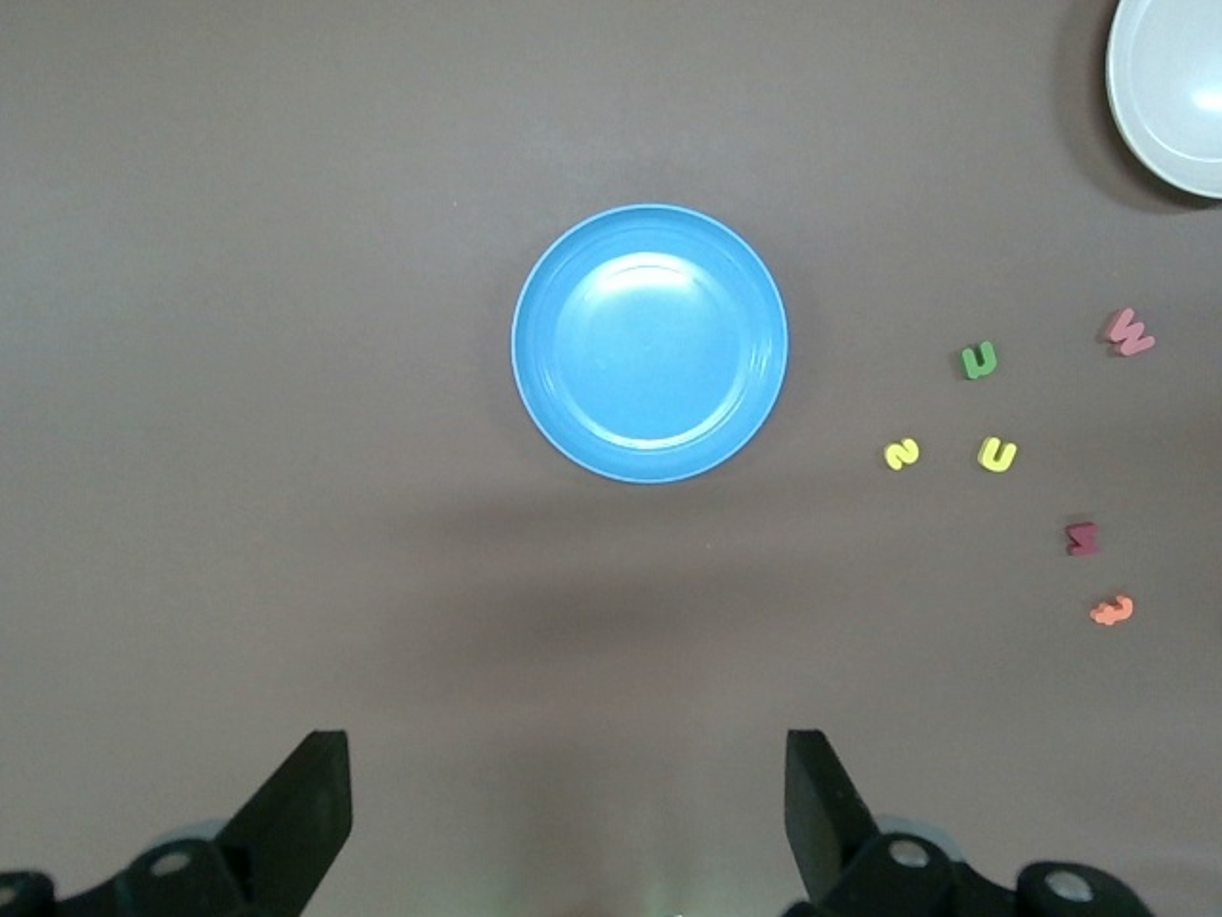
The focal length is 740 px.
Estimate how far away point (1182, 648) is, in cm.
60.1
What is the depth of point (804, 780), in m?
0.132
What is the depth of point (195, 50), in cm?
51.0
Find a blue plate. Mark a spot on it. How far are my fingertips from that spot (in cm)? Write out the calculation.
Where the fingertips would meet: pixel (570, 746), depth ≈ 16.4 cm
Blue plate: pixel (652, 339), depth ≈ 54.5 cm
Forward = object depth − fingertip depth = 54.5 − 16.4 = 38.1 cm
Right of the fingertips ≈ 3.6 cm
Down from the fingertips ≈ -15.6 cm
Straight-line distance = √(forward² + right² + down²) = √(38.1² + 3.6² + (-15.6)²) = 41.3 cm
